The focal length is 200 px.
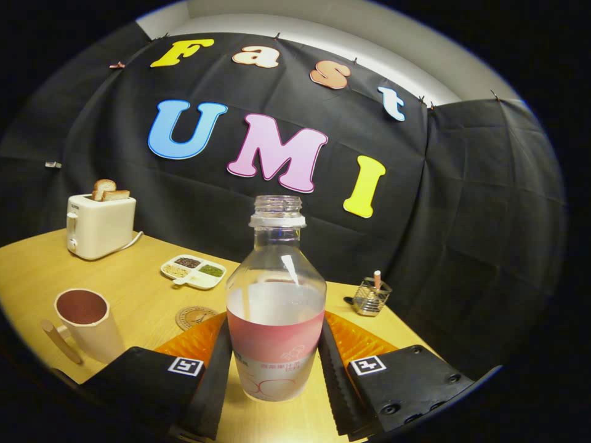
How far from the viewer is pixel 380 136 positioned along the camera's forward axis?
800 mm

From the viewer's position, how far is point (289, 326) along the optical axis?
91 millimetres

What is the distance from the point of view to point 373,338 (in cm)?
9.2

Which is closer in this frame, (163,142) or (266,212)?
(266,212)

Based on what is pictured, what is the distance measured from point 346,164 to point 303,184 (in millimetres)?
211

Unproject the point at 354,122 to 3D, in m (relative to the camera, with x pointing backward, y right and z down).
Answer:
(-0.768, 0.269, -0.505)

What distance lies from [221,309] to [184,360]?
0.294 meters

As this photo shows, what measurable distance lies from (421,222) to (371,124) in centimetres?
56.1

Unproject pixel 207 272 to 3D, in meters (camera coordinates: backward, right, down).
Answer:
(-0.434, -0.207, 0.138)

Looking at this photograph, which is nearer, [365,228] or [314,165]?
[314,165]

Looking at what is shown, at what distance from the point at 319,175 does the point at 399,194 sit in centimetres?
40.0

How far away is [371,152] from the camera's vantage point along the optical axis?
796 millimetres

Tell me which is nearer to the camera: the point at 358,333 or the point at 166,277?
the point at 358,333

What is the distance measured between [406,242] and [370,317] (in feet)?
1.773

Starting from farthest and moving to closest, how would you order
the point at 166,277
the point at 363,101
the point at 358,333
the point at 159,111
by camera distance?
the point at 363,101
the point at 159,111
the point at 166,277
the point at 358,333

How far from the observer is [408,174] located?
846 millimetres

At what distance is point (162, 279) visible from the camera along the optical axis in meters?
0.357

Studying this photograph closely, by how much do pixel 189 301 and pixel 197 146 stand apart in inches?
24.85

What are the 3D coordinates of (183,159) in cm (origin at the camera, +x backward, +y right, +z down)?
(-64.8, -41.6, -27.9)

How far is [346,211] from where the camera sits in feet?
2.621

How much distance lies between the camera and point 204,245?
702 millimetres

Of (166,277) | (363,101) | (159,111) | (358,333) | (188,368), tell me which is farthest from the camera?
(363,101)

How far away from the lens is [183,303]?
30.0 centimetres
